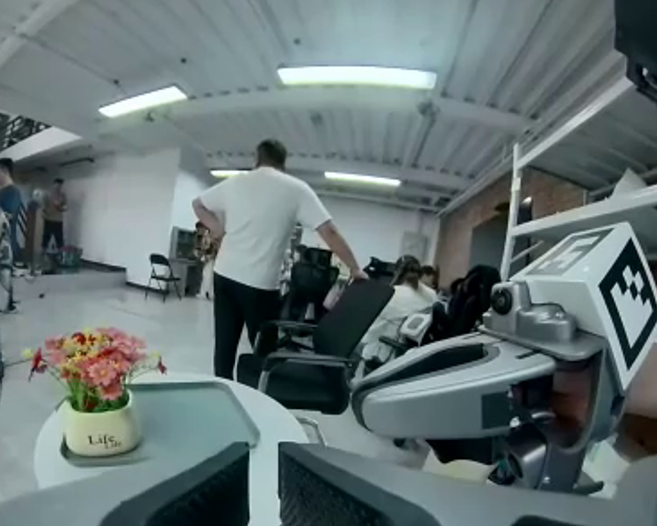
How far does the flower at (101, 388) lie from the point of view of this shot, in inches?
Roughly 9.5 in.
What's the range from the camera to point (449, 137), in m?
Roughly 3.521 m.
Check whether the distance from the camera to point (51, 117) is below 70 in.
No.
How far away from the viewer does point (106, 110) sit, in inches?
Roughly 91.5 in.
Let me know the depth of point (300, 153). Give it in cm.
Roughly 478.3 cm.
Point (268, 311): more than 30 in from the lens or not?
Yes.
